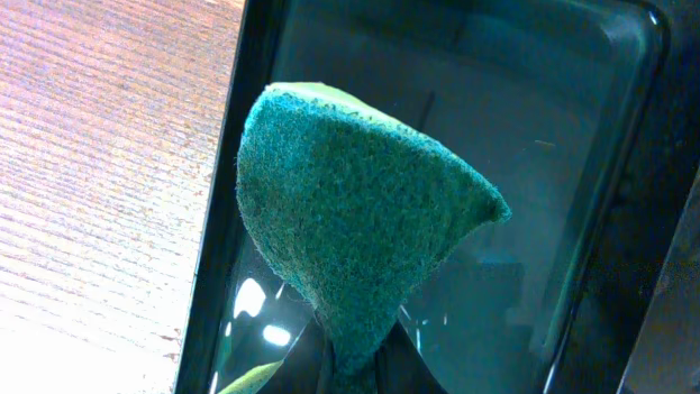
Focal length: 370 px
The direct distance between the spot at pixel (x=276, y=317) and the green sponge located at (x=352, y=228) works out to 131 millimeters.
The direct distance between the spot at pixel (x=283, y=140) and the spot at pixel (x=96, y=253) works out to 155 millimeters.
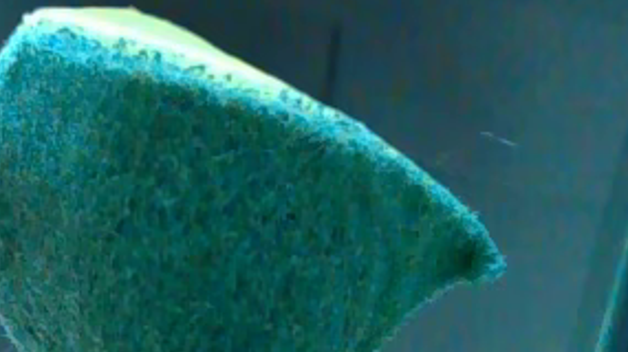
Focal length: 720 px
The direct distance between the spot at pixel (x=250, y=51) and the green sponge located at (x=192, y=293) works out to 103 millimeters.
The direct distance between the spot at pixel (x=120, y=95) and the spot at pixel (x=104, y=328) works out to 25 millimeters.
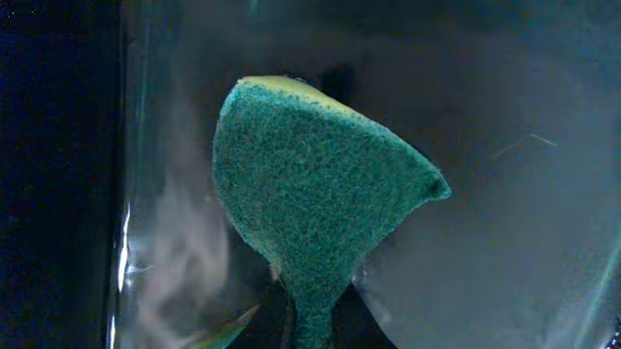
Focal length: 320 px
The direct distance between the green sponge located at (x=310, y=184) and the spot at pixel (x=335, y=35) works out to 50 millimeters.
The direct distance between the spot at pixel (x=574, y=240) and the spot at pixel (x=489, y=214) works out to 33 millimeters.
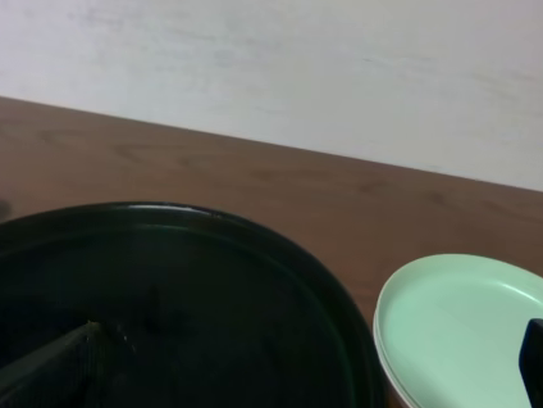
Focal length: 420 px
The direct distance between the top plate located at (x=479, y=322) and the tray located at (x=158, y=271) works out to 268 millimeters.
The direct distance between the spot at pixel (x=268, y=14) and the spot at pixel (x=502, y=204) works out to 386 millimeters.
